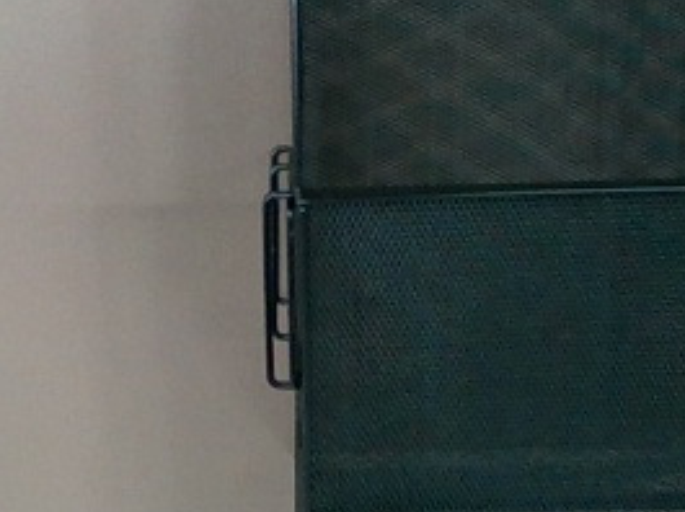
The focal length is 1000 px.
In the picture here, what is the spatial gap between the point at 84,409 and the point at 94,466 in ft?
0.12

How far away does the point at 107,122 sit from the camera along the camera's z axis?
55.2 centimetres

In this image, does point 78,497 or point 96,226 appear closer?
point 96,226

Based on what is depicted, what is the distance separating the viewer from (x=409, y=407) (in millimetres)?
604

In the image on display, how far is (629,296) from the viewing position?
0.60 metres

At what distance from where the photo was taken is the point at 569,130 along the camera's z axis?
576 mm

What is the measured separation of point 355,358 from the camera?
59.4cm

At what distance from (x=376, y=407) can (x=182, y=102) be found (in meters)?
0.21

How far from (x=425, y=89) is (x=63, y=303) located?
0.24m

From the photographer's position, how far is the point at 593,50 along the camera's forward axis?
0.57 m

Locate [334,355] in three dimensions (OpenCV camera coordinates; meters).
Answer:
(-0.006, 0.057, 0.592)

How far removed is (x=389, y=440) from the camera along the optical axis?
60.8 centimetres

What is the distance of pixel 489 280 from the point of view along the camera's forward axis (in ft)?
1.94

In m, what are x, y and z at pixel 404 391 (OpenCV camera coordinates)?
(0.034, 0.079, 0.602)

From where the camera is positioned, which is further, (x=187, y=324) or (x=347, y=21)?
(x=187, y=324)

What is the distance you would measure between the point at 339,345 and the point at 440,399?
6.8 centimetres

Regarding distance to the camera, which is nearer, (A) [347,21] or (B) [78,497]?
(A) [347,21]
